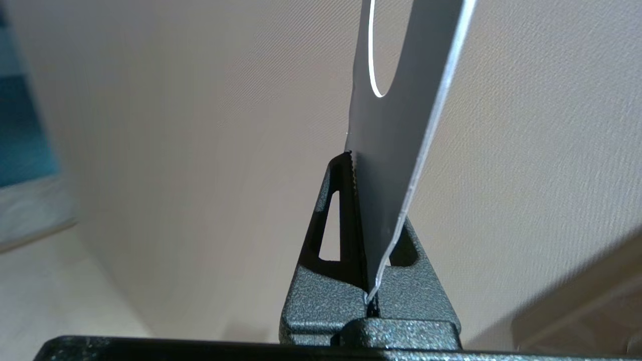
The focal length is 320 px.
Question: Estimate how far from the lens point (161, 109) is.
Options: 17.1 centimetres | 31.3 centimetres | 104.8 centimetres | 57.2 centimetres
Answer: 31.3 centimetres

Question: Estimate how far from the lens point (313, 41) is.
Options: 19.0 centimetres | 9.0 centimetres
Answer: 19.0 centimetres

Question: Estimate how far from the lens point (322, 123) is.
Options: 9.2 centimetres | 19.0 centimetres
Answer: 19.0 centimetres

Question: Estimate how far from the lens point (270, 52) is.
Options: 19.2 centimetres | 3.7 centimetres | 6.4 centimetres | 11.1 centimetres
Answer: 19.2 centimetres

